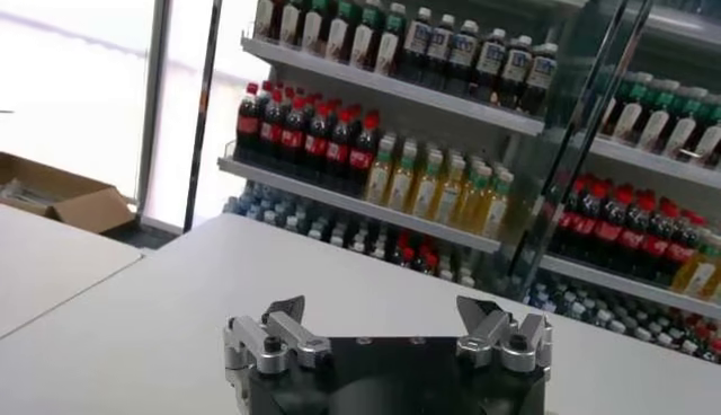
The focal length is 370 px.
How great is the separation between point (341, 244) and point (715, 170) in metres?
1.07

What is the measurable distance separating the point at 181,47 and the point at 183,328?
1.70 metres

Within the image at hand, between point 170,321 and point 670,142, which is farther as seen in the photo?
point 670,142

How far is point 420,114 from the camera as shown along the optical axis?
4.354 ft

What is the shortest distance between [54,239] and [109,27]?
1760 mm

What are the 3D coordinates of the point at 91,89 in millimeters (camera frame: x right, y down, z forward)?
(-1311, -601, 1793)

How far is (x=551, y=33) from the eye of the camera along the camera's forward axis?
108.8 centimetres

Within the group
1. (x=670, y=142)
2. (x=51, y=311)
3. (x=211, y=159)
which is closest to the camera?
(x=51, y=311)

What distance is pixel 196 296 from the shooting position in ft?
1.30

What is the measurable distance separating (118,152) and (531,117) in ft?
6.20

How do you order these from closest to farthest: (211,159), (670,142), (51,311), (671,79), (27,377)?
(27,377) < (51,311) < (670,142) < (671,79) < (211,159)

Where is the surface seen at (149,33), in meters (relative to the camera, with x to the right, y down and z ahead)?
(-0.963, -0.818, 1.676)

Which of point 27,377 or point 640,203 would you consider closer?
point 27,377

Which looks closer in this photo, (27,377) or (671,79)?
(27,377)

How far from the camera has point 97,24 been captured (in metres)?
1.71

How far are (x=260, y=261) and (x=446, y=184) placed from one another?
71.6 cm

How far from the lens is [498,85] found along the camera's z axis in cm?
105.0

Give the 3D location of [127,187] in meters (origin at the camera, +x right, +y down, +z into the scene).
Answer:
(-1.207, -0.132, 1.912)

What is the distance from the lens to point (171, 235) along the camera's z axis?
1.94 metres

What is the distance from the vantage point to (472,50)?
1.01m

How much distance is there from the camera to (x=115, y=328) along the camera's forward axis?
325 millimetres

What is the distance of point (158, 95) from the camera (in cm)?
173.4

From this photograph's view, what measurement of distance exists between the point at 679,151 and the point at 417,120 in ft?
2.53
